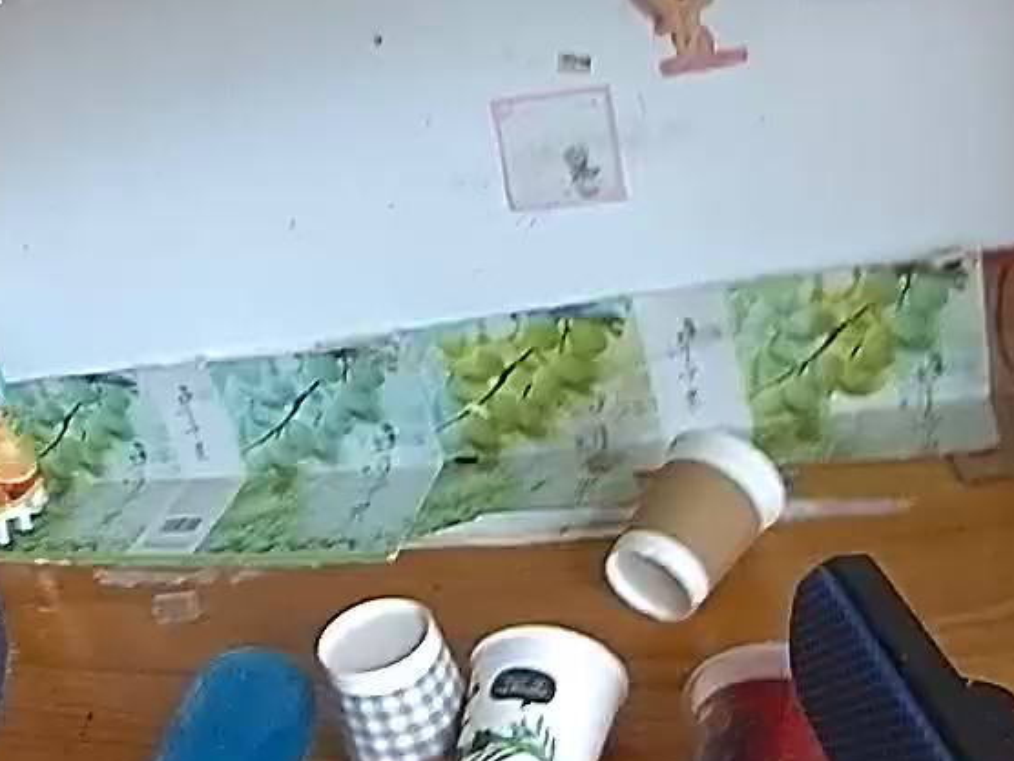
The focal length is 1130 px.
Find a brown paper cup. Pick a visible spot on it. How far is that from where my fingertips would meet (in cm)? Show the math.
Where the fingertips would meet: pixel (411, 574), depth ~ 12.9 cm
Brown paper cup: pixel (697, 522), depth ~ 53.5 cm
Forward = object depth - fingertip depth = 53.5 - 12.9 = 40.6 cm
Right of the fingertips ~ 14.5 cm
Down from the fingertips ~ 9.1 cm
Distance = sqrt(forward**2 + right**2 + down**2) = sqrt(40.6**2 + 14.5**2 + 9.1**2) = 44.1 cm
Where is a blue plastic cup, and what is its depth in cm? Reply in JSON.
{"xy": [227, 760], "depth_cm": 45.3}
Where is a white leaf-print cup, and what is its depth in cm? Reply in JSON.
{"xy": [533, 741], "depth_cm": 42.0}
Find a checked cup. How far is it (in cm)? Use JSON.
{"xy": [391, 705], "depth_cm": 44.9}
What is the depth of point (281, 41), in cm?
66.8
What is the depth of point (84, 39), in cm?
70.8
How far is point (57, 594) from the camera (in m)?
0.72
